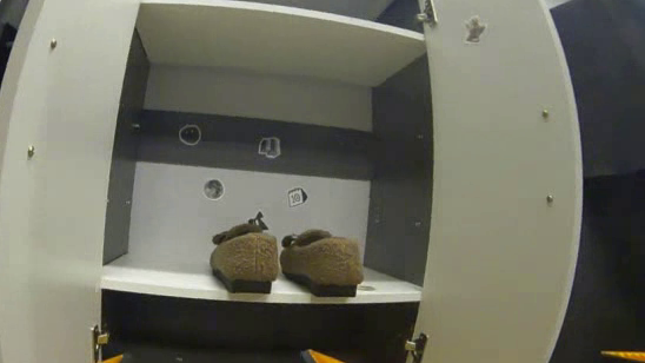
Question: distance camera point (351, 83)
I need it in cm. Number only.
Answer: 77.5

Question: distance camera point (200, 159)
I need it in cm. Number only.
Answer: 70.8

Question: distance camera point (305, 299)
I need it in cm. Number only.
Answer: 46.7

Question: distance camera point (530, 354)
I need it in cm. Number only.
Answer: 30.8

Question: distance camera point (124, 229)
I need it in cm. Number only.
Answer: 61.3

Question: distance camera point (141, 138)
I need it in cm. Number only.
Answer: 67.3

